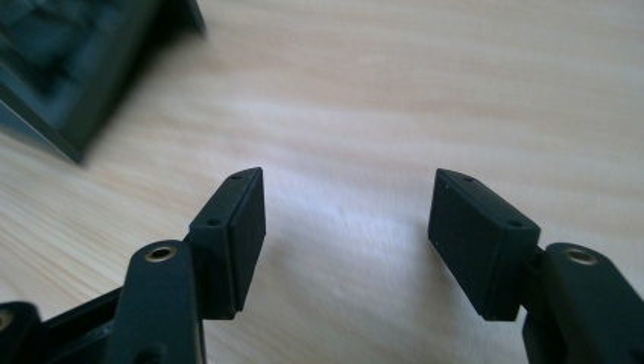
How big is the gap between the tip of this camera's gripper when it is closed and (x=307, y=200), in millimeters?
18

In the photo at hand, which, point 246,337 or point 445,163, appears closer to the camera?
point 246,337

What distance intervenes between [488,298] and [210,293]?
0.060 metres

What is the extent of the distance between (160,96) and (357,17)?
11.0 centimetres

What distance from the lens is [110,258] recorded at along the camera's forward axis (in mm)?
117

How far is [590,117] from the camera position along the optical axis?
0.439 ft

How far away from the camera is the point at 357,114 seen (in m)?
0.143

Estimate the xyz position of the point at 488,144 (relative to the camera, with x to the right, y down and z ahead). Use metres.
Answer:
(0.066, -0.015, 0.130)

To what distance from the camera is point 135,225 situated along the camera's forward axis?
0.123 meters

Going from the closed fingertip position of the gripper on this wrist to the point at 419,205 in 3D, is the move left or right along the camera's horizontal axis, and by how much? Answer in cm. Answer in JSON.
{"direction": "right", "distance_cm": 2.7}

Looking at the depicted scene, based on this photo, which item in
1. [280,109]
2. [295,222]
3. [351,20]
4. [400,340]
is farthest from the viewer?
[351,20]

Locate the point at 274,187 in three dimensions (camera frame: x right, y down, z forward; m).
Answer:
(-0.018, 0.002, 0.127)

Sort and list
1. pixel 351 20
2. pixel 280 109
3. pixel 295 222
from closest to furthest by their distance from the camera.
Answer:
pixel 295 222
pixel 280 109
pixel 351 20

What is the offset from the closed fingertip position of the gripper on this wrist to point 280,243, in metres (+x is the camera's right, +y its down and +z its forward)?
(-0.023, 0.015, 0.003)

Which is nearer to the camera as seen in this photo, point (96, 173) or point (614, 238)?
point (614, 238)

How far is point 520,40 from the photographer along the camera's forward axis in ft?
0.527

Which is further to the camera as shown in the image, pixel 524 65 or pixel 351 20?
pixel 351 20

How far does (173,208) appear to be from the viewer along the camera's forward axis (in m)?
0.126

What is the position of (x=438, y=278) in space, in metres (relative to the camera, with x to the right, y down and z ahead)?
(0.038, 0.031, 0.106)

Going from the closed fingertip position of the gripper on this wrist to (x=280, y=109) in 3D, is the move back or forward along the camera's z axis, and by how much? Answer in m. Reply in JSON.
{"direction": "forward", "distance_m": 0.035}

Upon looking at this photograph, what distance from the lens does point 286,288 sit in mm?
107

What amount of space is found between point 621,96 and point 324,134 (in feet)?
0.414

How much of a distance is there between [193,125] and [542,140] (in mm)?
146

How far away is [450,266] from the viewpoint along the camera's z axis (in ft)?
0.318

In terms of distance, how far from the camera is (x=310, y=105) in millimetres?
148

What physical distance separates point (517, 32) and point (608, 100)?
54 millimetres

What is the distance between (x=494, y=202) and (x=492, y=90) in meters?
0.090
